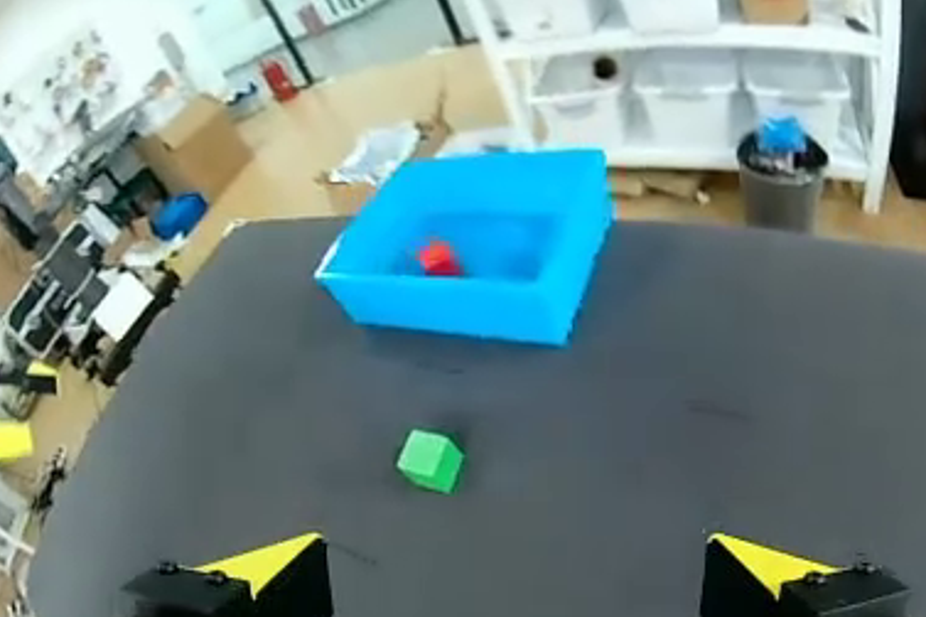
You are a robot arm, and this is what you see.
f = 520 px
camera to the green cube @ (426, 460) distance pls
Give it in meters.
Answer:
0.334 m.
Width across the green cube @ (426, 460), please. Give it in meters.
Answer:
0.042 m.
